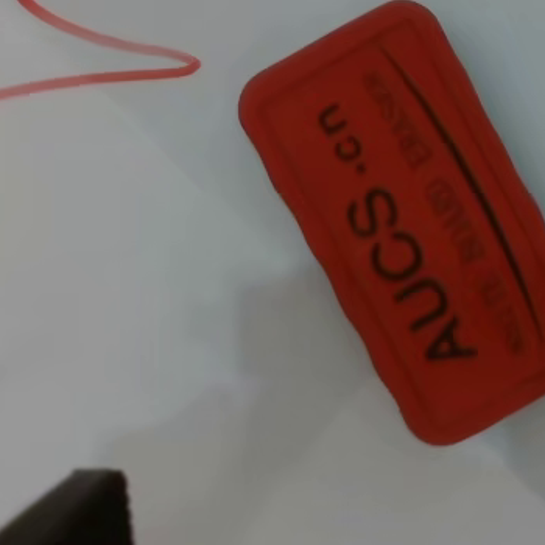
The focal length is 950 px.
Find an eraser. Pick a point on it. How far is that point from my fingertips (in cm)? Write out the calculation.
Where the fingertips would meet: pixel (426, 505), depth ≈ 12.0 cm
Eraser: pixel (481, 310), depth ≈ 25.5 cm
Ahead = object depth - fingertip depth = 25.5 - 12.0 = 13.5 cm
Right of the fingertips ≈ 1.8 cm
Down from the fingertips ≈ -1.9 cm
Total distance = √(ahead² + right² + down²) = √(13.5² + 1.8² + (-1.9)²) = 13.8 cm
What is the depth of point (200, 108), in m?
0.257
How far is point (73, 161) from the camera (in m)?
0.254
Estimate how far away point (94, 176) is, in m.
0.255
